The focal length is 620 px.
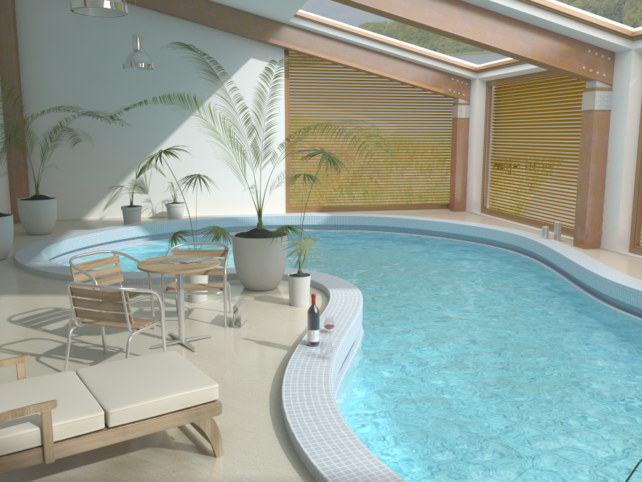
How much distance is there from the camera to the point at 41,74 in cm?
1267

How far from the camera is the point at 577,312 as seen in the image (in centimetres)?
734

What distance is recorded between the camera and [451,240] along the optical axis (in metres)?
12.3

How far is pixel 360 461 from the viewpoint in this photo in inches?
132

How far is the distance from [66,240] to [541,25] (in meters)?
8.19

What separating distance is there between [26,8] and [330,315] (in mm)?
10268

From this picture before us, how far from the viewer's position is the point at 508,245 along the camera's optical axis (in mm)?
11344

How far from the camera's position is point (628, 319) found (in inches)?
278

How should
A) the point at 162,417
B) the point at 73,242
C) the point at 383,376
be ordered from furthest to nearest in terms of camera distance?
1. the point at 73,242
2. the point at 383,376
3. the point at 162,417

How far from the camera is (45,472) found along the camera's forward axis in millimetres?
3390

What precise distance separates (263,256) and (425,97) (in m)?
9.23

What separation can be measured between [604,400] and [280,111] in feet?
33.8

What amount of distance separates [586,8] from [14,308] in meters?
16.9

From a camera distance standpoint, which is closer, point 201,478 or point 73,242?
point 201,478

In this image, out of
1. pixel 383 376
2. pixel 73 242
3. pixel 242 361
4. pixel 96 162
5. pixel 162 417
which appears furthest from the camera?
pixel 96 162

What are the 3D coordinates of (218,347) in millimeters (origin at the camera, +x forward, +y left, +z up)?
(5374, 883, -916)

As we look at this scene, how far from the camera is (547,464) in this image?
396cm

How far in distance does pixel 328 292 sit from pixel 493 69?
8.35m

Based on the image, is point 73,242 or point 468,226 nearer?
point 73,242

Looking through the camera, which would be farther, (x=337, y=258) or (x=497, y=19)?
(x=337, y=258)

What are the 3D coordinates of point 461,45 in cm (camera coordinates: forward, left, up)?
(1922, -435, 608)

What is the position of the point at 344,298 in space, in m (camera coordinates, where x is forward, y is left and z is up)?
(6.64, -0.25, -0.62)

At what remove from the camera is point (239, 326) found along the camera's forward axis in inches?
233
